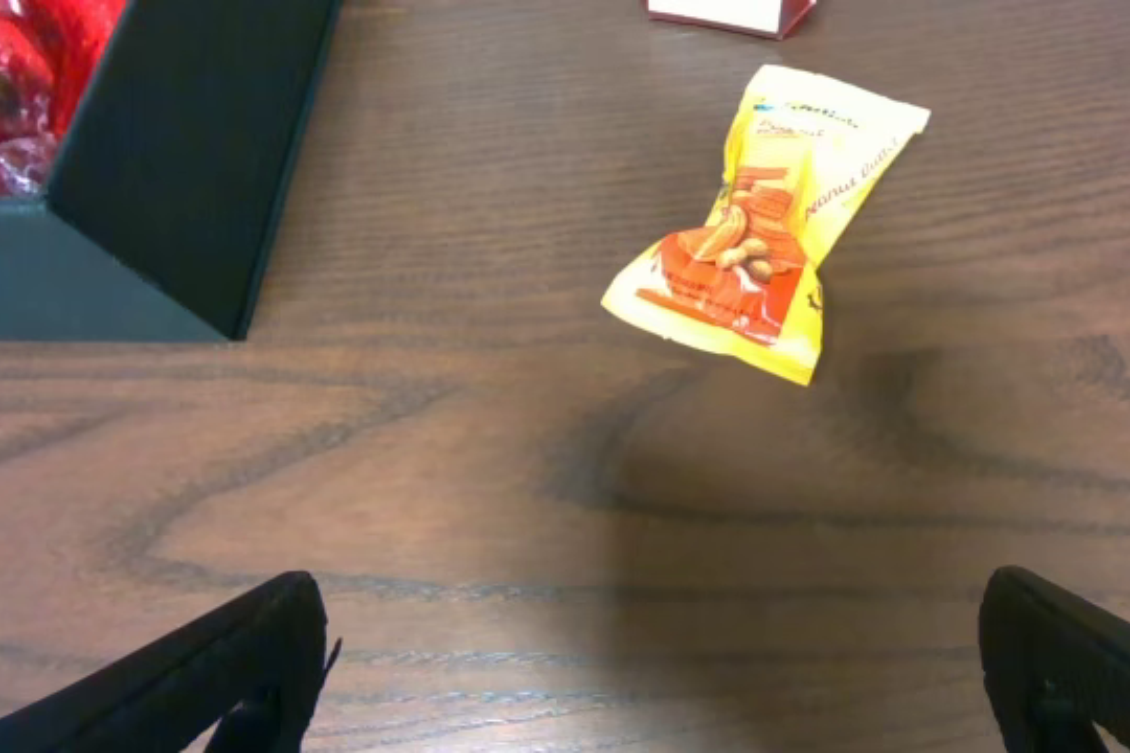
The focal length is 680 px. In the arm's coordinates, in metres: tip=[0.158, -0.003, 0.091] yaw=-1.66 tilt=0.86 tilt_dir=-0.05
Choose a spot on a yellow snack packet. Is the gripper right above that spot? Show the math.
Yellow snack packet: at (720, 285)
Where the gripper would land: (661, 651)
Error right in the image ≈ 0.019 m
Error up in the image ≈ 0.097 m
Image right, in the arm's axes = (cos(yaw), sin(yaw)) = (cos(-1.66), sin(-1.66)) = (-0.089, -0.996)
Image up, in the arm's axes = (-sin(yaw), cos(yaw)) = (0.996, -0.089)
Move = error right × image right + error up × image up = 0.019 × (-0.089, -0.996) + 0.097 × (0.996, -0.089) = (0.095, -0.028) m
New position = tip + move = (0.158, -0.003) + (0.095, -0.028) = (0.253, -0.031) m
Distance to move = √(0.095² + (-0.028)²) = 0.099 m
Lined up (within 0.02 m)? 0.099 ≥ 0.02, so no
